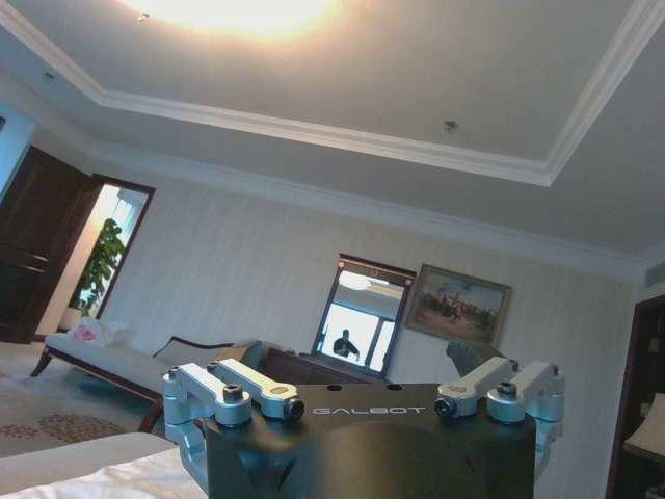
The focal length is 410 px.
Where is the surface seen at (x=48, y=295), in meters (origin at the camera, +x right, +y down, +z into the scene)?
(-3.185, 0.452, 4.528)

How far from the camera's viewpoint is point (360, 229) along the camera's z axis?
13.020 feet

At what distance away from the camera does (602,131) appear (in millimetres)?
2118

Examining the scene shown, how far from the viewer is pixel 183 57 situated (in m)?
2.861

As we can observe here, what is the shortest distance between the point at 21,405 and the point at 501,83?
3.650m

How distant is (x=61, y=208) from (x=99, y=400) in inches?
91.70

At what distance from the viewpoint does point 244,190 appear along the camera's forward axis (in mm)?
4348

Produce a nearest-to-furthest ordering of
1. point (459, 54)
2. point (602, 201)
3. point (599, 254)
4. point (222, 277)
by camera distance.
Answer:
point (459, 54) < point (602, 201) < point (599, 254) < point (222, 277)

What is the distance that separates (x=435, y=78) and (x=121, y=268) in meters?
3.729

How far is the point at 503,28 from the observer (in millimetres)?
1838

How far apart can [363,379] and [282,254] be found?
151.0 centimetres

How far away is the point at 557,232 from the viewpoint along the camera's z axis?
3396 millimetres

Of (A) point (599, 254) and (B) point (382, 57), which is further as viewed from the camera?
(A) point (599, 254)

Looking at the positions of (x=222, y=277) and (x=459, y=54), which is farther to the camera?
(x=222, y=277)

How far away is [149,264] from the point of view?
14.264 feet

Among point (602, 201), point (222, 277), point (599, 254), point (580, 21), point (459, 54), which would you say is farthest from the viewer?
point (222, 277)

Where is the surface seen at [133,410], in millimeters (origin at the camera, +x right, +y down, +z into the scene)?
(-1682, 1301, 3412)

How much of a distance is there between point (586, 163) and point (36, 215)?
4990mm

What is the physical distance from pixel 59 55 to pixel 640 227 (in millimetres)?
4709

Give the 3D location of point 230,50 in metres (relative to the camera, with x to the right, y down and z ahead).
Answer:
(-0.666, -1.316, 2.614)

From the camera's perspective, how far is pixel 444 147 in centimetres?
292.3

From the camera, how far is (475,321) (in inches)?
138.68

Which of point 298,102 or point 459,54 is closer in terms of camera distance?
point 459,54
